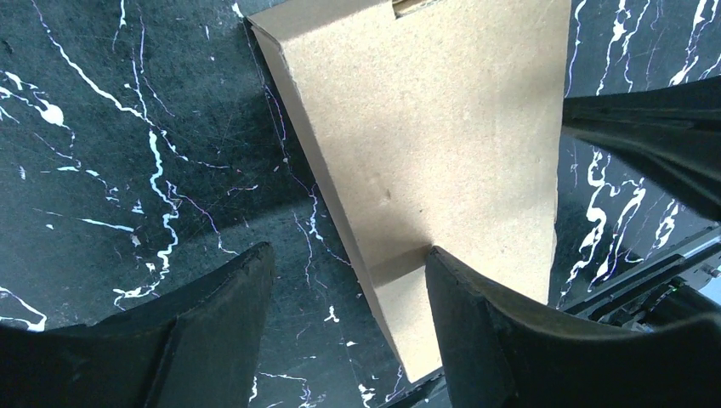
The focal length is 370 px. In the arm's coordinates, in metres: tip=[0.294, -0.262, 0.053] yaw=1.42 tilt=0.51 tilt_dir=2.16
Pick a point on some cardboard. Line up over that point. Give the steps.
Cardboard: pixel (419, 82)
Spot straight below the gripper: (348, 251)
Gap right in the picture ~ 0.015 m
Gap up in the picture ~ 0.069 m
Picture right, in the arm's axes = (cos(yaw), sin(yaw)) = (cos(1.42), sin(1.42)) = (0.150, 0.989)
Picture up, in the arm's axes = (-sin(yaw), cos(yaw)) = (-0.989, 0.150)
Move = gap right * picture right + gap up * picture up = 0.015 * (0.150, 0.989) + 0.069 * (-0.989, 0.150) = (-0.066, 0.025) m
New position = tip + move = (0.294, -0.262) + (-0.066, 0.025) = (0.228, -0.237) m
Length of the move = sqrt((-0.066)**2 + 0.025**2) = 0.071 m
Already lined up (within 0.02 m)? 0.071 >= 0.02, so no
